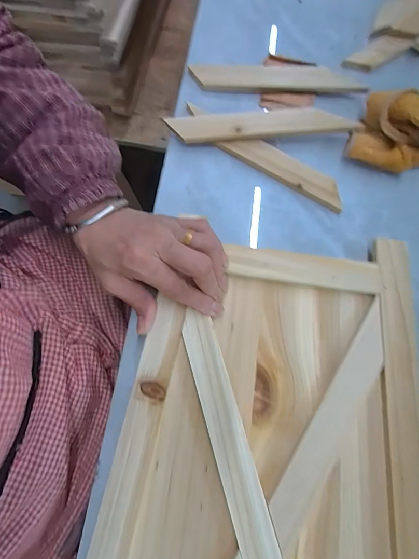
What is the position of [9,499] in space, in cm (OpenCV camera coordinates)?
(-14.9, 16.2, 24.4)

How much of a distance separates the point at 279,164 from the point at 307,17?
227mm

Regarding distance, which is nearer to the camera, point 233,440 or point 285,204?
point 233,440

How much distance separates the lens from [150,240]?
0.786 feet

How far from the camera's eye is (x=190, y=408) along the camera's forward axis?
0.260 m

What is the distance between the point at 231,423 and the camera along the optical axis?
24.4cm

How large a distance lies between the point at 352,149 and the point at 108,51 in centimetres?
41.7

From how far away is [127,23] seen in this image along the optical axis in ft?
1.756

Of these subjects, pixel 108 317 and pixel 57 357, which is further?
pixel 108 317

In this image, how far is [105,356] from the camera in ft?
1.027

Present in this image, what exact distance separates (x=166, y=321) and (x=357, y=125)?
10.47 inches

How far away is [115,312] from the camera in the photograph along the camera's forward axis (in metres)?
0.315

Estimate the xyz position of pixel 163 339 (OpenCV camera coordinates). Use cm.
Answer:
(-3.9, 4.9, 26.5)

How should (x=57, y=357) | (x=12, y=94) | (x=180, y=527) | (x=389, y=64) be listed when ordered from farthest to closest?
1. (x=389, y=64)
2. (x=57, y=357)
3. (x=180, y=527)
4. (x=12, y=94)

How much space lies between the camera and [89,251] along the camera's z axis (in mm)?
251

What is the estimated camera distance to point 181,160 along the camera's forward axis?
1.073 ft

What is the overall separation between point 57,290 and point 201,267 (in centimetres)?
14.9

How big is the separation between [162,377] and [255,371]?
0.252ft

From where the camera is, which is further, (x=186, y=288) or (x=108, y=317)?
(x=108, y=317)

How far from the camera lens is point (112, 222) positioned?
0.251 m

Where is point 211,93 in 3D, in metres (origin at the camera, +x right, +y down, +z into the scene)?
(0.002, -0.217, 0.348)

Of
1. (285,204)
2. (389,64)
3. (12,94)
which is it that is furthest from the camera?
(389,64)

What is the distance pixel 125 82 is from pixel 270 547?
66.2 cm
